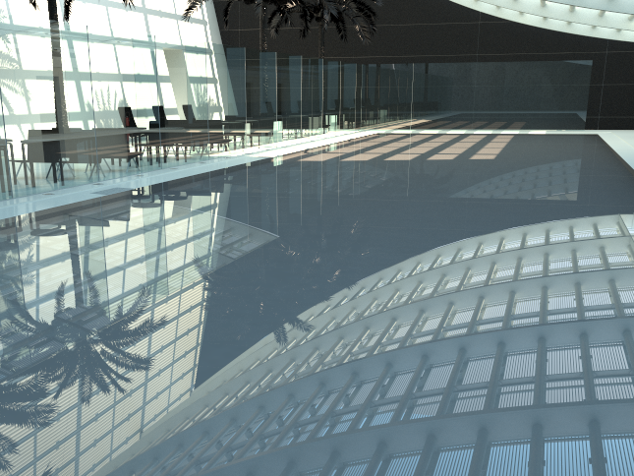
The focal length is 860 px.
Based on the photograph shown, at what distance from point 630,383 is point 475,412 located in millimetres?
1077

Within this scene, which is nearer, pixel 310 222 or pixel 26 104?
pixel 310 222

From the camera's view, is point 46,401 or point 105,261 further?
point 105,261

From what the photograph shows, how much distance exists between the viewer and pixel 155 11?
115 ft

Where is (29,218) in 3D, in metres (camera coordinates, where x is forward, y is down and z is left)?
(11.64, -0.26, 3.85)

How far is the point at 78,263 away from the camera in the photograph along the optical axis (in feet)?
27.8

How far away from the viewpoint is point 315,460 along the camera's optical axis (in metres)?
3.72

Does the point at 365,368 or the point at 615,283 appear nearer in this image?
the point at 365,368

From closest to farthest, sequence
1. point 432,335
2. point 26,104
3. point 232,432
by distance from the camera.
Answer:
1. point 232,432
2. point 432,335
3. point 26,104

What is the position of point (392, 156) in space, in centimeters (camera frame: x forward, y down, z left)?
(2321, -202, -194)

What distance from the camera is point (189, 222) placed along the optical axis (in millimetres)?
11246

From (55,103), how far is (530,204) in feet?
25.8

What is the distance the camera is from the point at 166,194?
574 inches

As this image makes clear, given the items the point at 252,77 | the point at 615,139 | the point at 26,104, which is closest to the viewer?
the point at 26,104

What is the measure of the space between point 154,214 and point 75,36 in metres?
5.00

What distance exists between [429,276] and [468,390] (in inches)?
124

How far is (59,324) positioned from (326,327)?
193cm

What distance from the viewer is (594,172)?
18340 mm

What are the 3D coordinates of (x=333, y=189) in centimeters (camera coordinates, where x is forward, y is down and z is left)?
(1528, -80, -28)

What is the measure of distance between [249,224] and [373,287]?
13.1 ft

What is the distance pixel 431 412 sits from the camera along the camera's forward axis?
4.35 metres

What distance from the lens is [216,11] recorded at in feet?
136

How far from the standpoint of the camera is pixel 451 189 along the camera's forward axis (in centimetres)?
1522
